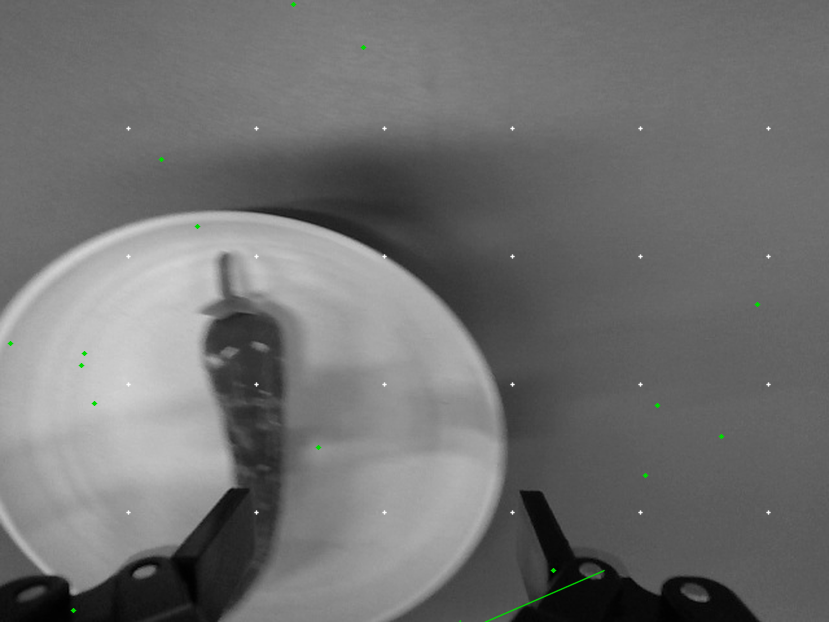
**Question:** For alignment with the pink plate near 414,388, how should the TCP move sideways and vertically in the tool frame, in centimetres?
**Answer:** 0.9 cm right and 3.0 cm up

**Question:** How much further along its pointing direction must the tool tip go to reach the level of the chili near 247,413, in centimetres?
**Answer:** 2.8 cm

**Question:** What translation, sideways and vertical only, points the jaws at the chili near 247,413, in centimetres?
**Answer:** 5.5 cm left and 2.3 cm up

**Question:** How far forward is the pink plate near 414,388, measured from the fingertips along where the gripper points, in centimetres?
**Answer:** 4.1 cm

